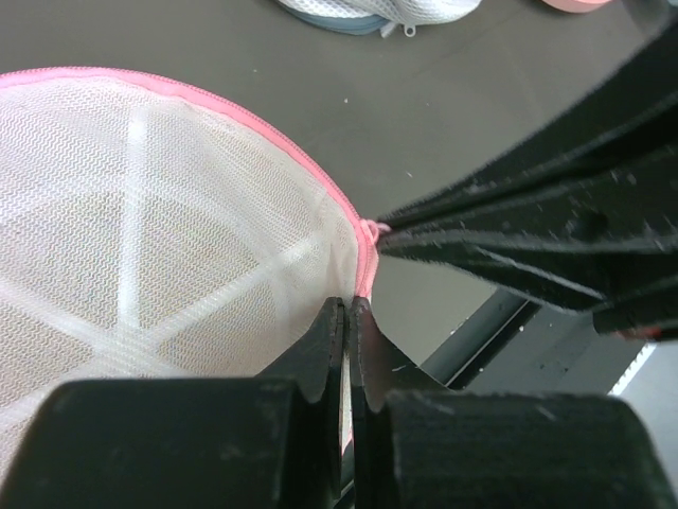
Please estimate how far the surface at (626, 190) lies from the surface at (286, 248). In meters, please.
0.112 m or so.
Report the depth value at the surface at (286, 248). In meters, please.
That's 0.163 m.
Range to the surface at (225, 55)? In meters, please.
Close to 0.266 m.
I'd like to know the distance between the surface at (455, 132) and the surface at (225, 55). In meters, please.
The distance is about 0.182 m.
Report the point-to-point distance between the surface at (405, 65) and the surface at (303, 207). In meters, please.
They're about 0.209 m apart.
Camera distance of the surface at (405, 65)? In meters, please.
0.316 m.
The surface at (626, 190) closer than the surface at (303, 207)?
yes
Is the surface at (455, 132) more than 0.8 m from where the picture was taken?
no
